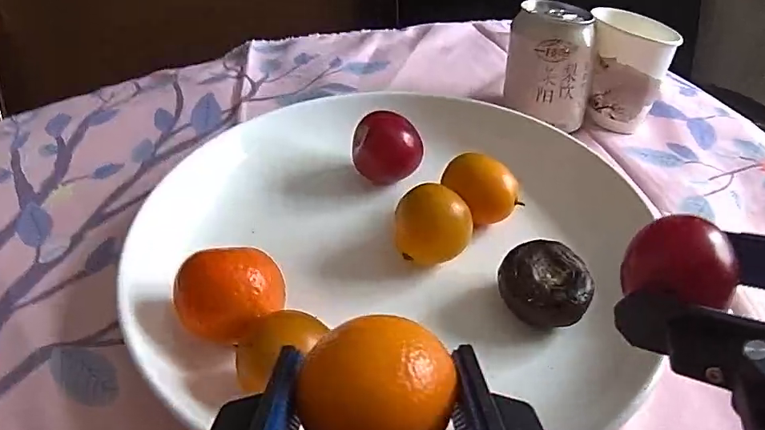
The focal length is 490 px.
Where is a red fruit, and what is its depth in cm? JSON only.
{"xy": [384, 146], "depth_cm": 26.1}
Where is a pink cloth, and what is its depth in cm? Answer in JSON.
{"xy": [6, 287], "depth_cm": 22.4}
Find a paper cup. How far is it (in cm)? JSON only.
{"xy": [633, 46], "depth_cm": 29.0}
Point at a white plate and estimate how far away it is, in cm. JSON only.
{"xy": [277, 183], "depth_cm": 27.8}
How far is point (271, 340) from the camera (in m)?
0.16
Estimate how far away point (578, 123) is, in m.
0.34
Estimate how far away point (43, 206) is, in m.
0.28
